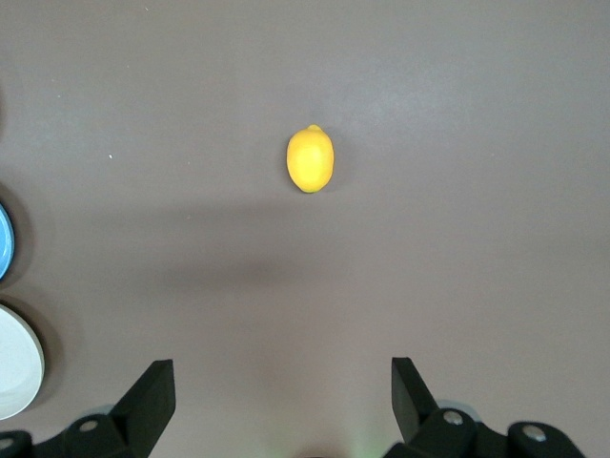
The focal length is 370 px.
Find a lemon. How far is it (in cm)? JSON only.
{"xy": [312, 159], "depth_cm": 48.4}
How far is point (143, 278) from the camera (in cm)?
58.6
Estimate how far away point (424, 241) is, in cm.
55.8
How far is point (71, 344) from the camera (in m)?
0.616
